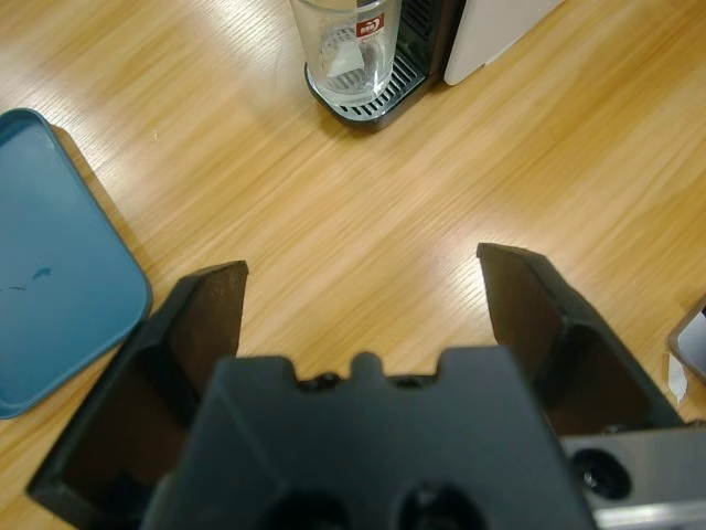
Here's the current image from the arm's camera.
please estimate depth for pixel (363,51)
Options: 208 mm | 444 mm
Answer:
208 mm
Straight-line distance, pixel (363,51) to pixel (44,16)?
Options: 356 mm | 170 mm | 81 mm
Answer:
356 mm
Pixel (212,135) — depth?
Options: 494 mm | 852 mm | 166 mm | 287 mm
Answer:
287 mm
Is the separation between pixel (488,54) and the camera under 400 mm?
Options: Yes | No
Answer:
Yes
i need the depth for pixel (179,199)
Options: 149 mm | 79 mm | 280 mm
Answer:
280 mm
